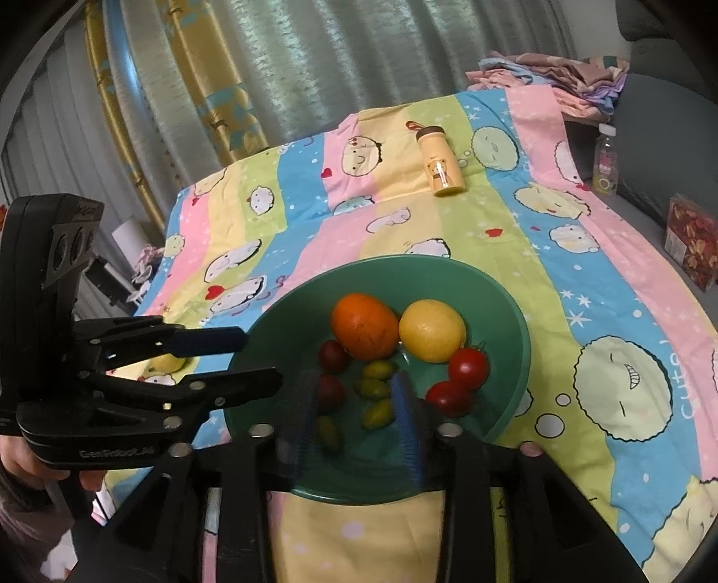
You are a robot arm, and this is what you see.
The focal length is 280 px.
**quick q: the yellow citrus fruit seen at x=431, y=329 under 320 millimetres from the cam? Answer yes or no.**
Yes.

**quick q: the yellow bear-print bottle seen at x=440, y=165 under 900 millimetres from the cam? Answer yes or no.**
Yes.

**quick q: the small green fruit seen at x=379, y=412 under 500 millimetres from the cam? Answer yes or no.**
Yes.

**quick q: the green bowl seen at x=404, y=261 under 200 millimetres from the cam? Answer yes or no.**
No.

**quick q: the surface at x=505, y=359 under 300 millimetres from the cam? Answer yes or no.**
Yes.

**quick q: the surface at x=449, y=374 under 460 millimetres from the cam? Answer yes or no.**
Yes.

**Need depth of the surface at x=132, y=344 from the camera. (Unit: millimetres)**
Approximately 126 millimetres.

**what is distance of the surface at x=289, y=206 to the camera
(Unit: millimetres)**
Approximately 638 millimetres.

